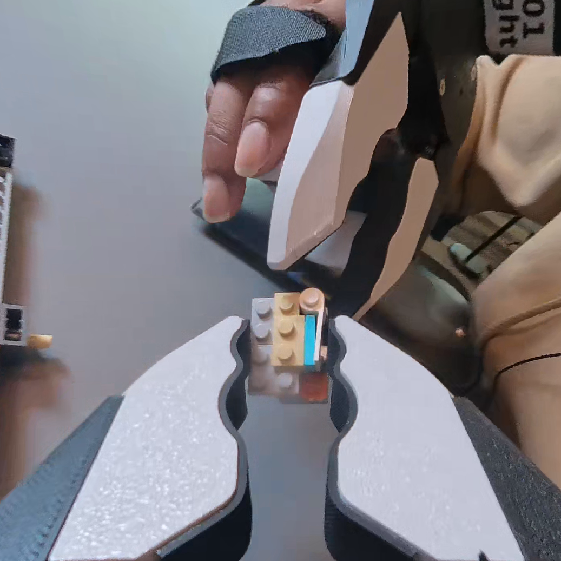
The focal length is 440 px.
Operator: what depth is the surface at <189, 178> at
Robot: 277 mm
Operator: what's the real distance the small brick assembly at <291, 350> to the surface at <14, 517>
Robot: 81 mm
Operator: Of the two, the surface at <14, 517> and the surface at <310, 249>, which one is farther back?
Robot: the surface at <310, 249>
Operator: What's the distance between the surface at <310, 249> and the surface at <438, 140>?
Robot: 99 mm
